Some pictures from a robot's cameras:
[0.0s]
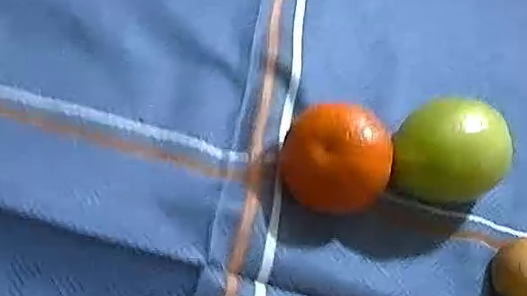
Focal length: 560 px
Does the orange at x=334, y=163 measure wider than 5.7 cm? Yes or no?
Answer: no
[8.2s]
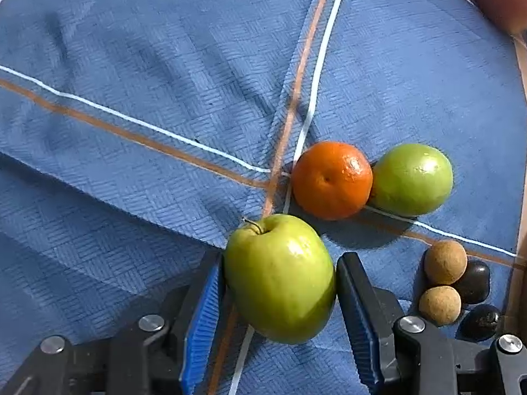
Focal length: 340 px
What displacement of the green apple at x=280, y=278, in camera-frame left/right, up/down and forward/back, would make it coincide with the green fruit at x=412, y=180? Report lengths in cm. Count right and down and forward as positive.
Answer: +6.2, -2.9, +4.7
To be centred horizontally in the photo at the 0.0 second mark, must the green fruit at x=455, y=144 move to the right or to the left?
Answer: left
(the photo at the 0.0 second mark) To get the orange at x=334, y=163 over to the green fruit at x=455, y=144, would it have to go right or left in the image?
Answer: right
